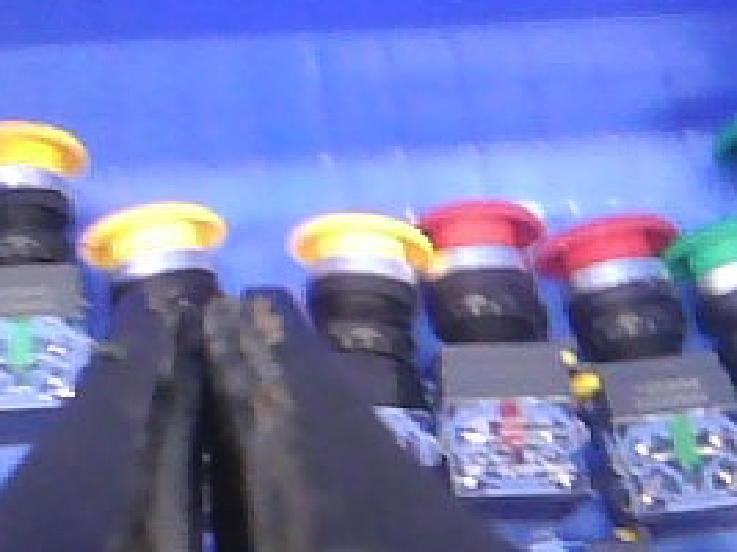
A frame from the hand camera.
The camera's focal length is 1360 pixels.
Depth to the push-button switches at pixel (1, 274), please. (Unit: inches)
13.5 inches.
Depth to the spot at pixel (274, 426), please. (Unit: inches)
3.6 inches.
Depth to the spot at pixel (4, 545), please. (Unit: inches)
3.0 inches.
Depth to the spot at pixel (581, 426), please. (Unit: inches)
13.9 inches.
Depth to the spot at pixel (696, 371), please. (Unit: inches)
14.2 inches.
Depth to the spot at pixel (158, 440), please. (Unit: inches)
3.5 inches.
